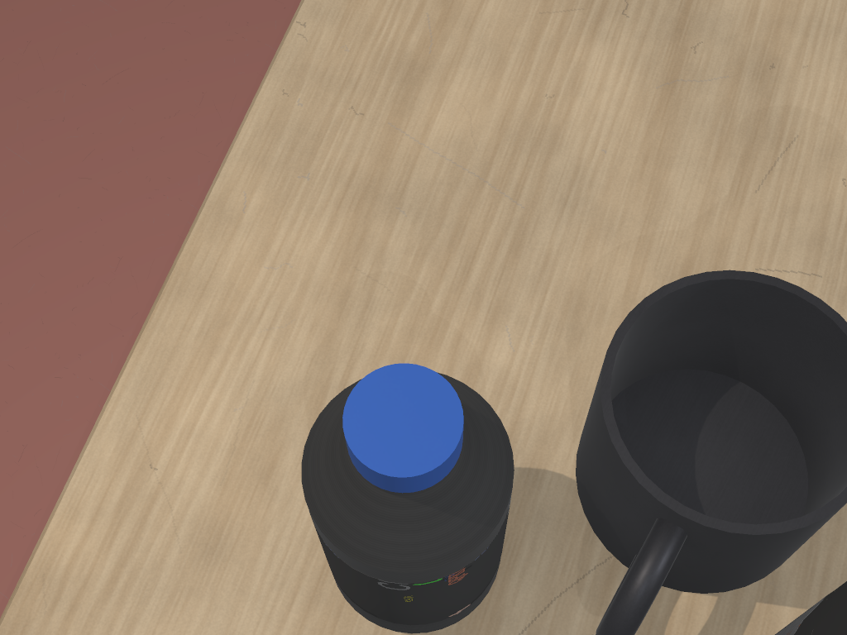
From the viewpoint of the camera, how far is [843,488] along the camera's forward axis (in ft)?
1.18

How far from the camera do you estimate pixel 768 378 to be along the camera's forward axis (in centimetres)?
42.4

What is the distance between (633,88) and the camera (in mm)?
496

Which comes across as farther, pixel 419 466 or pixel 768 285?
pixel 768 285

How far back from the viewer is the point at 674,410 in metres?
0.43

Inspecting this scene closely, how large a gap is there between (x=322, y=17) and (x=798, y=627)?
0.34 meters

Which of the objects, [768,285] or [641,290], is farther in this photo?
[641,290]

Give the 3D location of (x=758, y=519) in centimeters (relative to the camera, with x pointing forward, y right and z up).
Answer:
(41.8, 11.4, -6.8)

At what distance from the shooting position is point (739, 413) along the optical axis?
17.07 inches

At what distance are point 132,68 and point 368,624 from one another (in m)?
1.07

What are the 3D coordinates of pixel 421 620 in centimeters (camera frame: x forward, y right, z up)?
(38.8, -0.1, -9.5)

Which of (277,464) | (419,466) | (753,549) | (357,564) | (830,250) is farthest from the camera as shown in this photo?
(830,250)

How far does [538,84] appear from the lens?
19.60 inches

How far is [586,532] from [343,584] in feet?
0.30

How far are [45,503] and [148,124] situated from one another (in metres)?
0.42

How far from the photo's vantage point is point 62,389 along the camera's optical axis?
120.7 cm

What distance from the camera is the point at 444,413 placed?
1.002 feet
